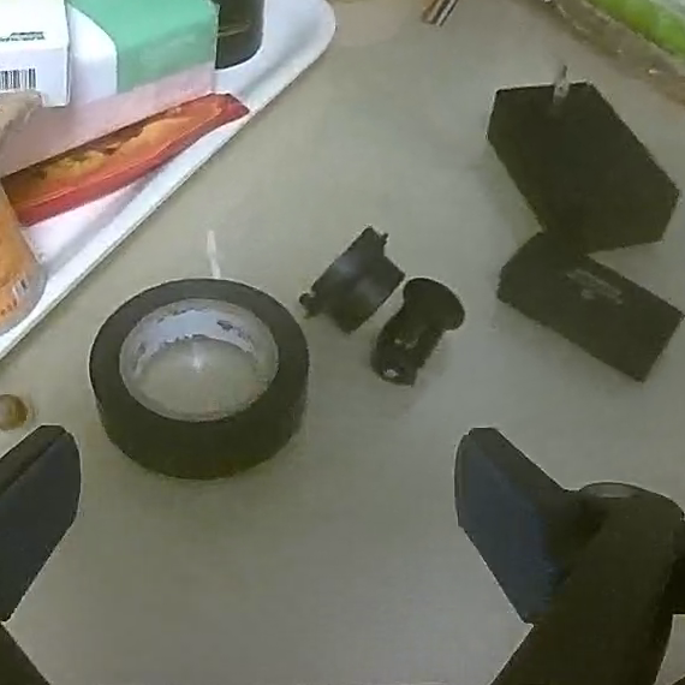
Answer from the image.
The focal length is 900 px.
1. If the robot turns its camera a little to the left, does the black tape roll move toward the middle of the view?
Yes.
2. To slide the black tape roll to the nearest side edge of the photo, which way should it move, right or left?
Left.
